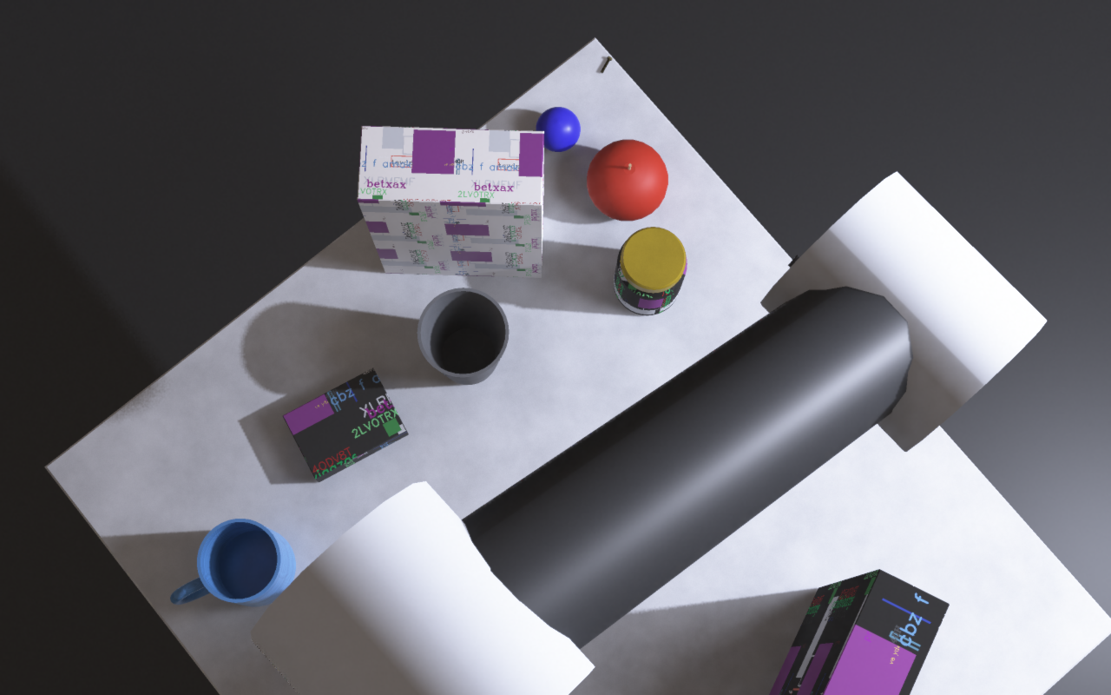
How far into the scene is the jar at x=650, y=271, counting from the camera? Answer: 1.38 m.
the mug at x=240, y=565 further than 3 m from cam
Yes or no? Answer: No.
I want the depth gap: how far behind the box at x=345, y=425 is the surface at x=1103, y=407? Answer: 0.80 m.
Tell me the distance between the camera and the cup at x=463, y=334. Answer: 1.46 m.
How far from the mug at x=240, y=565 is the surface at x=420, y=329? Answer: 0.28 m.
What's the z-distance of the surface at x=497, y=265 from the camera? Answer: 1.43 m.
What's the z-distance of the surface at x=339, y=341 from the camera? Answer: 1.46 m.
